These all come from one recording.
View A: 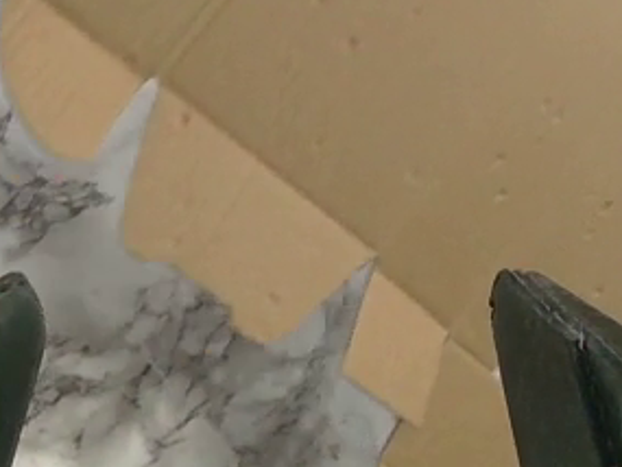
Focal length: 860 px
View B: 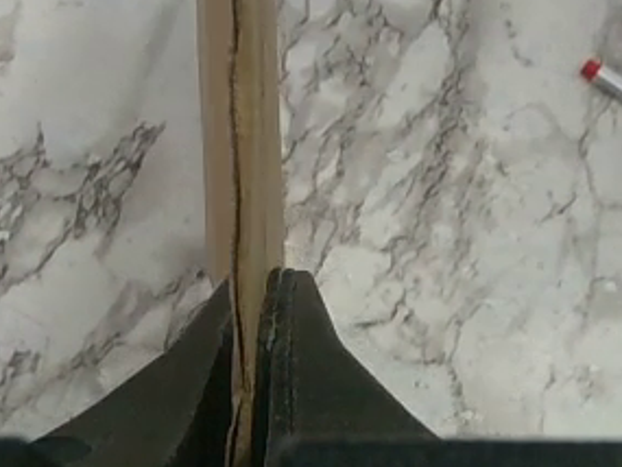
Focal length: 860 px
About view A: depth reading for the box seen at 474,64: 27.0 cm
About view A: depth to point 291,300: 25.6 cm
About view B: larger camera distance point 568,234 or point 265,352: point 568,234
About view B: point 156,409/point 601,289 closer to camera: point 156,409
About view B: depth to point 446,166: 43.1 cm
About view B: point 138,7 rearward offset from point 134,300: 5.7 cm
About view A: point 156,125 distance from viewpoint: 23.8 cm
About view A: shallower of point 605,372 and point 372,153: point 605,372
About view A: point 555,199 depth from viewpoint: 30.3 cm
